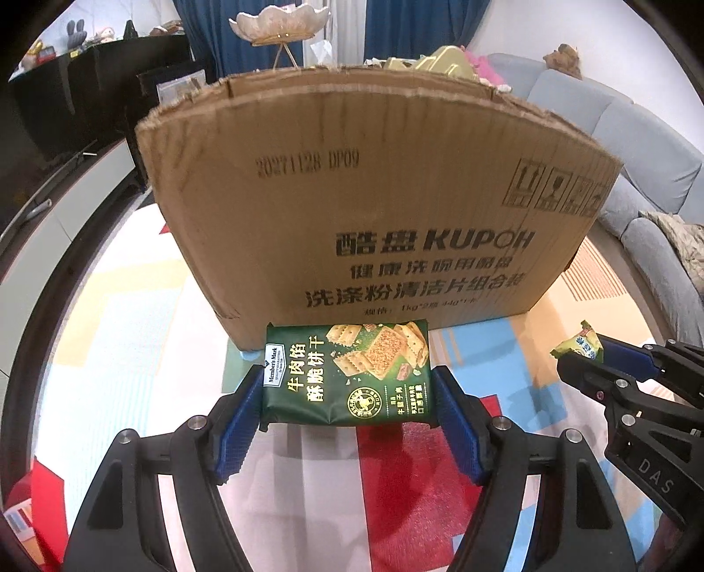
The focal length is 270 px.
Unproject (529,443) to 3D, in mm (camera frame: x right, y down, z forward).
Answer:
(58, 46, 63)

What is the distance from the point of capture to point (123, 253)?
0.244 m

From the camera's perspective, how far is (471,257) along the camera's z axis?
0.124 meters

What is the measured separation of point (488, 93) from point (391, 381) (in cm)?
25.0

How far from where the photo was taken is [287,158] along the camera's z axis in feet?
0.248

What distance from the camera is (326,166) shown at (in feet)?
0.263

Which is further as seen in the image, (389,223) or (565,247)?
(565,247)

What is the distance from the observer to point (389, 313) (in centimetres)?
15.5

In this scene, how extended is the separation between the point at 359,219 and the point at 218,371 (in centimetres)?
13.8

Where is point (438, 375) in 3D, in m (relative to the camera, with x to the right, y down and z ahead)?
(0.037, 0.032, 0.105)

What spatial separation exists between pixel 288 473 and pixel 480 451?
11.0 cm

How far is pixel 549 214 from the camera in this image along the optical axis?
105 mm

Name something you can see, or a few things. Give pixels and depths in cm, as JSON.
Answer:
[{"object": "open cardboard box", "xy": [379, 211], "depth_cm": 9.7}, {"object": "dark green cracker packet", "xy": [348, 374], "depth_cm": 11.0}]

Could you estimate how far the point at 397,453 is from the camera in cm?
13.5

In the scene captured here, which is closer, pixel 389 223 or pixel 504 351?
pixel 389 223

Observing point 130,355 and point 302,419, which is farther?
point 130,355

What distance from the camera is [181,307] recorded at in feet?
0.643

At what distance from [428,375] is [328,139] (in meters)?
0.099
